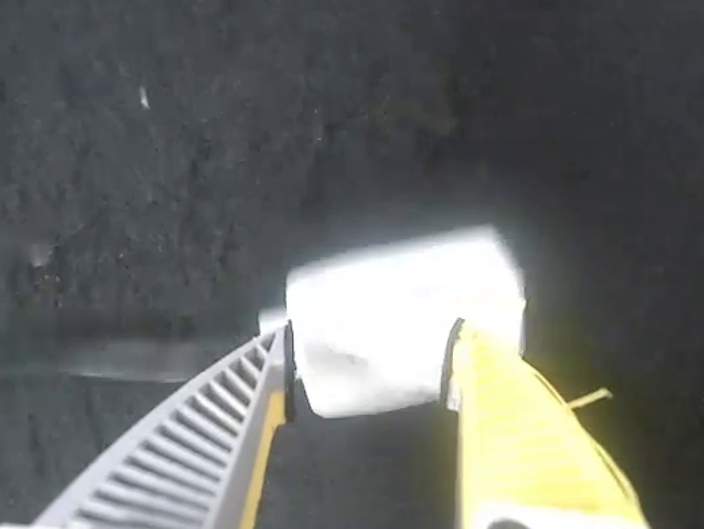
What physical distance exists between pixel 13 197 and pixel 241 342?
0.221 feet

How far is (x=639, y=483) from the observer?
0.15m

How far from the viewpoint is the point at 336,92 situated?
0.502ft

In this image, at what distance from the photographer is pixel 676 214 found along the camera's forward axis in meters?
0.15

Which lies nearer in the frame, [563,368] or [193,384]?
[193,384]

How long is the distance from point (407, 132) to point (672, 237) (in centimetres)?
7.1

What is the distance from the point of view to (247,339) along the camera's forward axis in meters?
0.15

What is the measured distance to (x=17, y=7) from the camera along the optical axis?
154mm

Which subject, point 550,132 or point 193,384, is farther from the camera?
point 550,132

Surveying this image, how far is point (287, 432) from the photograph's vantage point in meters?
0.15

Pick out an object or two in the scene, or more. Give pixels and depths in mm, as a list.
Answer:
- white block [401, 313]: 138 mm

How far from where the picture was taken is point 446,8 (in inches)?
6.07

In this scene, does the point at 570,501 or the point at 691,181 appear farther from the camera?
the point at 691,181

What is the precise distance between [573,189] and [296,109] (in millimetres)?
72

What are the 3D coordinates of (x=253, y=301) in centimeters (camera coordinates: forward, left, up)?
(15.1, 2.5, -0.9)

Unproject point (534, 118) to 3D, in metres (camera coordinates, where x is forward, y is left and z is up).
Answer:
(0.153, -0.046, 0.037)

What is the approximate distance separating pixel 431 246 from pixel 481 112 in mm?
38

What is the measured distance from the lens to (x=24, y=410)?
0.15 meters
